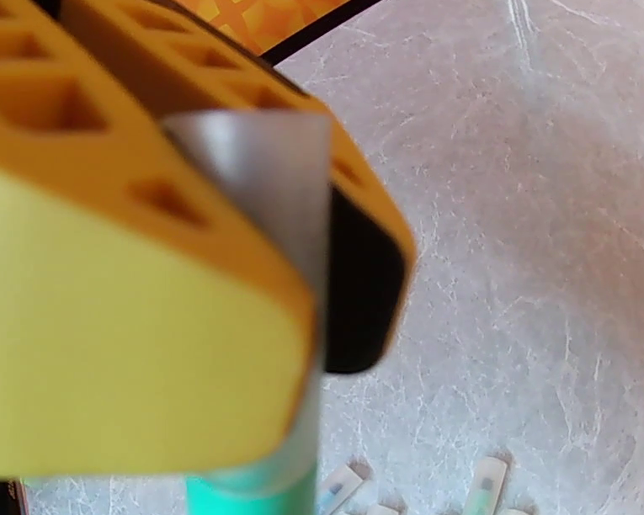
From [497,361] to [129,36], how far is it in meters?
0.275

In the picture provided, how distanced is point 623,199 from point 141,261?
35.7 centimetres

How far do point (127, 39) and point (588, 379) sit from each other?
27.9cm

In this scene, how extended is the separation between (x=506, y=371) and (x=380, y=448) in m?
0.080

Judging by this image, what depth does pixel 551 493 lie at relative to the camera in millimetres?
241

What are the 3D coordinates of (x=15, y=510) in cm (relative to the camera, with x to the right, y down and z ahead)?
(-22.2, 18.9, 34.2)

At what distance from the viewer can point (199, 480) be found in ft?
0.179

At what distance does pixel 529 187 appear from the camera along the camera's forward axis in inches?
14.15

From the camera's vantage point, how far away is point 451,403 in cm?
29.2

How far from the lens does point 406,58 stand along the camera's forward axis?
19.62 inches

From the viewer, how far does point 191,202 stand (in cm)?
4.3

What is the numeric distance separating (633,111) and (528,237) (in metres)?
0.147

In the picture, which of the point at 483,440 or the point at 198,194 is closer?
the point at 198,194

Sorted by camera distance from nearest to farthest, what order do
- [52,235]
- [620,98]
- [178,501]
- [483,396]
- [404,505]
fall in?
[52,235], [404,505], [483,396], [178,501], [620,98]

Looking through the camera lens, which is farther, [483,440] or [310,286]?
[483,440]

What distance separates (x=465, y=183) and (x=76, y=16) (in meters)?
0.341

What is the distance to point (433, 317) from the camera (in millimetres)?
328

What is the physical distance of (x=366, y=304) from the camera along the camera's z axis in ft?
0.201

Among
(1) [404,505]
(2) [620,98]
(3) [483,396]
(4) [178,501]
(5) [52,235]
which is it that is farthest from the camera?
(2) [620,98]

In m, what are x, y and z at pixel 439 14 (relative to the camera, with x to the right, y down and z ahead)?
(0.126, -0.245, 0.527)

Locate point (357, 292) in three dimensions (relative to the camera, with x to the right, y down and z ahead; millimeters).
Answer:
(4, 4, 60)

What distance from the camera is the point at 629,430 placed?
9.57 inches

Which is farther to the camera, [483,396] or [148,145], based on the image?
[483,396]
